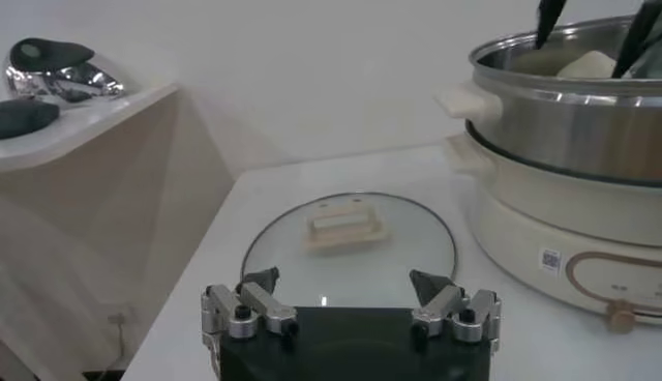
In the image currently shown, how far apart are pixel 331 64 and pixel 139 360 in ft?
1.759

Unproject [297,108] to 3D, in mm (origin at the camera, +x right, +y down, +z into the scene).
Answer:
(-70, -166, 677)

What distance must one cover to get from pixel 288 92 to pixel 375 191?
262 mm

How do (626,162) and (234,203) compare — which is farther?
(234,203)

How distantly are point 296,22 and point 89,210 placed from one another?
67.1cm

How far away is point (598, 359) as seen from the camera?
0.929ft

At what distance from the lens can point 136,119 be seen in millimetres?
698

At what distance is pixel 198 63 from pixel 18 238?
712 mm

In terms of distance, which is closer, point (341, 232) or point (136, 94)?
point (341, 232)

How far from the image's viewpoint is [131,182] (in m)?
0.779

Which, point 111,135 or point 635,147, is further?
point 111,135

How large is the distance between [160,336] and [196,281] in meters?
0.085

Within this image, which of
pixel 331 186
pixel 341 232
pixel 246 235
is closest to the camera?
pixel 341 232

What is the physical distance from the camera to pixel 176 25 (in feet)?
1.985

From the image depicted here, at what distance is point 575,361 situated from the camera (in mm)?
285

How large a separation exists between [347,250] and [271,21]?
0.423 m

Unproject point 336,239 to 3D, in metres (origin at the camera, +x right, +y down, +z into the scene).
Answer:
(0.005, 0.061, 0.437)

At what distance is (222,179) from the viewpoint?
76.6cm

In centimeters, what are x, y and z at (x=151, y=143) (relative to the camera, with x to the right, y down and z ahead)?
(-38.9, -10.4, 72.7)

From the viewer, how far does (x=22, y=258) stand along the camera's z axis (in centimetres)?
91.0

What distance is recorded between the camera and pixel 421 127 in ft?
2.255

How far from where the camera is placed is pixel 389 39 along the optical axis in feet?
1.988

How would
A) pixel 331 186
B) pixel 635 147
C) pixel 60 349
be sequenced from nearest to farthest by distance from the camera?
1. pixel 635 147
2. pixel 331 186
3. pixel 60 349
